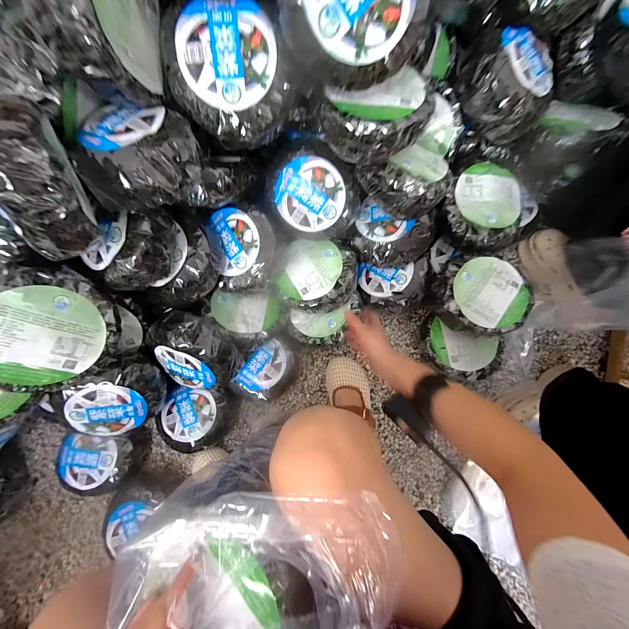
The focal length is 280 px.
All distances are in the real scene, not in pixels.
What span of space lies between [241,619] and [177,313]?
0.45 meters

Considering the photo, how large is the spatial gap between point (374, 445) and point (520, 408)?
1.667ft

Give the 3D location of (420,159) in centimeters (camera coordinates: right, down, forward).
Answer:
(19.3, -28.3, 51.9)

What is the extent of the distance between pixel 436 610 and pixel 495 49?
31.33 inches

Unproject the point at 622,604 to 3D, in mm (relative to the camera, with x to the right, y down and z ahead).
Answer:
(184, 173, 170)

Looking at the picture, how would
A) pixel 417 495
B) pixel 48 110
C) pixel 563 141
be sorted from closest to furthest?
1. pixel 48 110
2. pixel 563 141
3. pixel 417 495

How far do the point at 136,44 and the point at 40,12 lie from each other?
9.5cm

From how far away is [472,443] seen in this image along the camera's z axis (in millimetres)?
331

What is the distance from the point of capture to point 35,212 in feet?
1.08

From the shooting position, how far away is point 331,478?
0.26m

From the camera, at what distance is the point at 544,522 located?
26.2 cm

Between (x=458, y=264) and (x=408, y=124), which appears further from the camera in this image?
(x=458, y=264)

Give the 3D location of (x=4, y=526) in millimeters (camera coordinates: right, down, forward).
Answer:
(-800, 547, 733)

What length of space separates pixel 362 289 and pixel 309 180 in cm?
28.7

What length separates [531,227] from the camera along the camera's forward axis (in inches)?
29.43

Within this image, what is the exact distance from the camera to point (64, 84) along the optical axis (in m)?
0.40

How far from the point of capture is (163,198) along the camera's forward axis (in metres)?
0.43

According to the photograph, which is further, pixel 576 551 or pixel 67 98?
pixel 67 98

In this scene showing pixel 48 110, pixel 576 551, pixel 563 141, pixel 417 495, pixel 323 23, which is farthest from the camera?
pixel 417 495

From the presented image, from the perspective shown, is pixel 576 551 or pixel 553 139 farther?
pixel 553 139

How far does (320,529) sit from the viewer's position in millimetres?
248

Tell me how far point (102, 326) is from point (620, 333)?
115.2 centimetres

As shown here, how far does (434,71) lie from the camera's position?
0.59 meters
